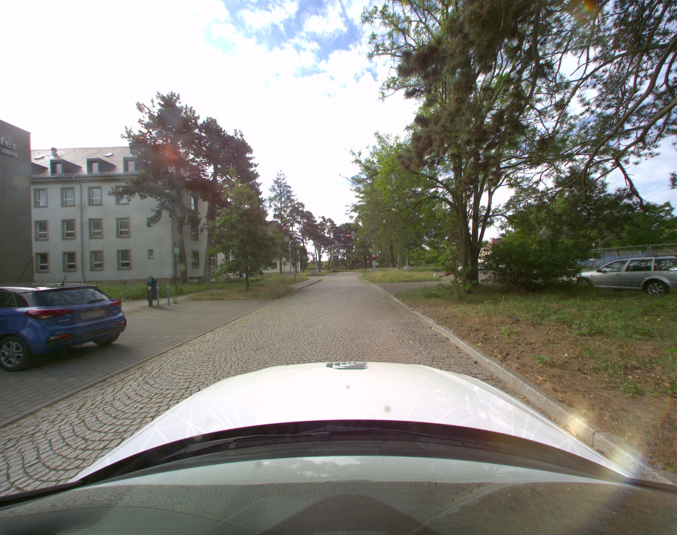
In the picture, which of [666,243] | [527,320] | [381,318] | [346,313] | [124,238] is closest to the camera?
[527,320]

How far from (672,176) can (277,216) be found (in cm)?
5531

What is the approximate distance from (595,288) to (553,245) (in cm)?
251

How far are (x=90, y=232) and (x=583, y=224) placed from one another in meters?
40.3

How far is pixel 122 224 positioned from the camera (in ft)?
94.1

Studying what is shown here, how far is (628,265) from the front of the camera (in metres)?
9.72

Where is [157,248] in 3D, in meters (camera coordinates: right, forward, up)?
(-19.94, 27.18, 1.91)

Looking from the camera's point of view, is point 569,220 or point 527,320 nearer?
point 527,320

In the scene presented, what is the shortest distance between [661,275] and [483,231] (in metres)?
5.73

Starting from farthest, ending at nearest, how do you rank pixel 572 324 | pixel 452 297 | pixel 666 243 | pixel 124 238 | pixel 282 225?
1. pixel 282 225
2. pixel 124 238
3. pixel 666 243
4. pixel 452 297
5. pixel 572 324

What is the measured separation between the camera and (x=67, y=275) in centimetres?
2735

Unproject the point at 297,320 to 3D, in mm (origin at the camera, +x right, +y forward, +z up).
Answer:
(-1400, 7685, -1623)

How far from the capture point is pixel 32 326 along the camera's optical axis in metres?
4.52

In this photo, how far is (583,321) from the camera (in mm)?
4655

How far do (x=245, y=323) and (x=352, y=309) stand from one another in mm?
3676

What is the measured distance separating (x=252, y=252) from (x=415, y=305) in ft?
37.0

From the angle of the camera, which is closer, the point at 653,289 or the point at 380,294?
the point at 653,289

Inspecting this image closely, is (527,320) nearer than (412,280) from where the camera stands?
Yes

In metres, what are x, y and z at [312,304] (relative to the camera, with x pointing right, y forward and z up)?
(-1.32, 10.82, -1.63)

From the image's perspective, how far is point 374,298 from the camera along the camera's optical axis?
12595 mm

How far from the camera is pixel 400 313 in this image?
870 centimetres

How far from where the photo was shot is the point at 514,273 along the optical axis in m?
10.3

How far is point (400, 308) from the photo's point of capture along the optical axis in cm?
980
